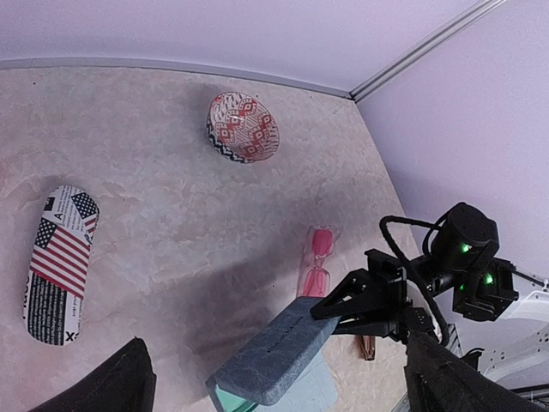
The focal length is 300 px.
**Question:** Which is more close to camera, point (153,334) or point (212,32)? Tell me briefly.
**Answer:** Looking at point (153,334) and point (212,32), the camera sits closer to point (153,334).

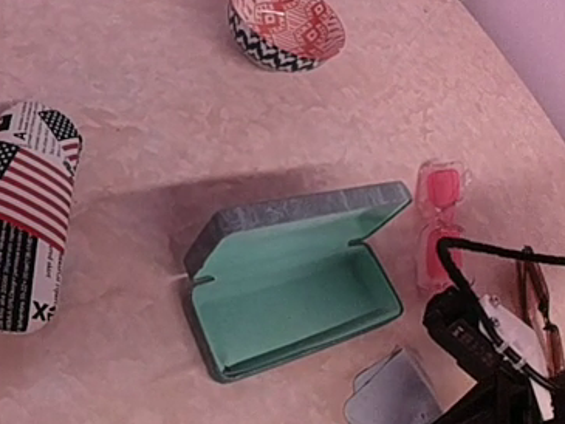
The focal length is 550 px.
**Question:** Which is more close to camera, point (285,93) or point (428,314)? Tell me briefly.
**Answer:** Looking at point (285,93) and point (428,314), the camera sits closer to point (428,314).

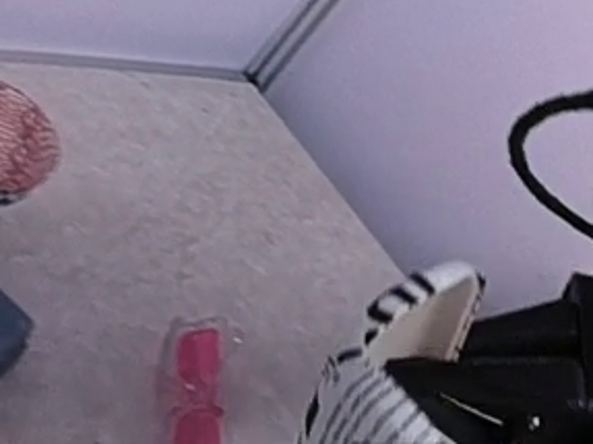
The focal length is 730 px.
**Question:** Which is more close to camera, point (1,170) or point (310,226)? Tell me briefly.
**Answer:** Looking at point (1,170) and point (310,226), the camera sits closer to point (1,170).

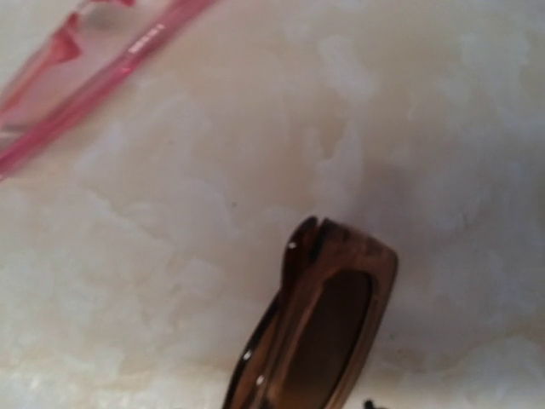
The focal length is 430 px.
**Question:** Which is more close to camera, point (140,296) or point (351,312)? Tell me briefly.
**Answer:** Looking at point (140,296) and point (351,312), the camera sits closer to point (351,312).

